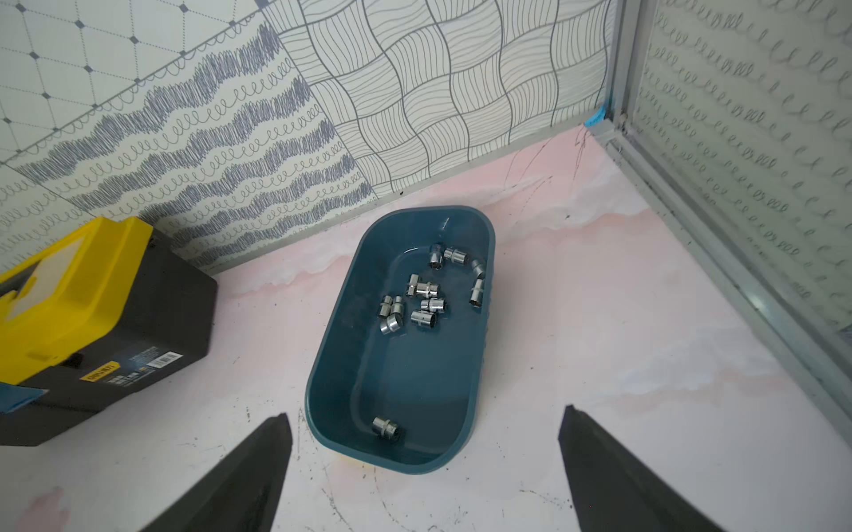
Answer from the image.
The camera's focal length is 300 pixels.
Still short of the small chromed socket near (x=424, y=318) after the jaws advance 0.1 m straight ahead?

yes

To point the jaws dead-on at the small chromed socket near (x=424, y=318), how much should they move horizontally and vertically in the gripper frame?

0.001 m right; 0.120 m down

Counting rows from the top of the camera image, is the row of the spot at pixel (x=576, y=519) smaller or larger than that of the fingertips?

larger

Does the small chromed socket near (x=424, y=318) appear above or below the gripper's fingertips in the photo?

above

